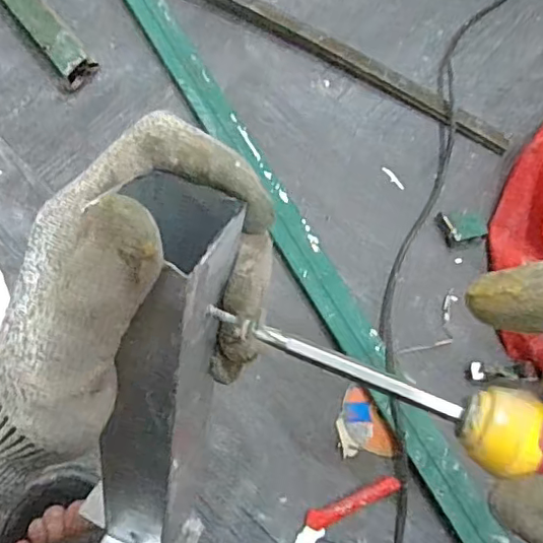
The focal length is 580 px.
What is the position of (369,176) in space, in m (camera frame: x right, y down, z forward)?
(0.106, -0.107, 0.654)

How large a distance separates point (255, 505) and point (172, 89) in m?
0.459

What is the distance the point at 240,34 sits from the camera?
0.682 meters

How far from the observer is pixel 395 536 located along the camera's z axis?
56.5 cm

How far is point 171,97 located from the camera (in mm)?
661

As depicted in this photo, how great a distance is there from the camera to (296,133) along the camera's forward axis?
655 mm

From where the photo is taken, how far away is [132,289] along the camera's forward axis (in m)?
0.159

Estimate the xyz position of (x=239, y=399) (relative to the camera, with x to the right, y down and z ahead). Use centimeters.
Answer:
(-3.6, 12.8, 58.4)

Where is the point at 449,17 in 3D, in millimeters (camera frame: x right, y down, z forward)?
(207, -303, 700)

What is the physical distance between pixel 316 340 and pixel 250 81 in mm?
304

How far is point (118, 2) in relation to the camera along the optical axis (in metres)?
0.686

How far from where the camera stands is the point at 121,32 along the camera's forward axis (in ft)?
2.232

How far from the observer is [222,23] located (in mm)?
681

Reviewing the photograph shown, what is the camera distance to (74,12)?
26.84 inches

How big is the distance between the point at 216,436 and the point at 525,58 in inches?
21.78
